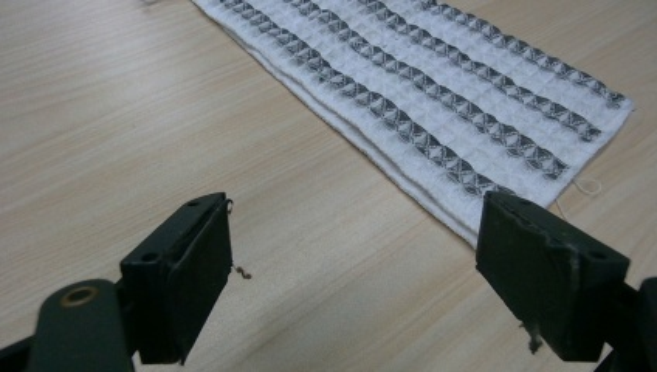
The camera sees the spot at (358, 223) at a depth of 15.1 cm.
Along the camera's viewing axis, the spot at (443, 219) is 15.4 cm out.
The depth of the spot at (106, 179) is 15.9 cm.
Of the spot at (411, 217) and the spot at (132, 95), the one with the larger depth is the spot at (132, 95).
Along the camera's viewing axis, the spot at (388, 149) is 17.3 cm out.
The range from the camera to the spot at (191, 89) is 19.5 cm.
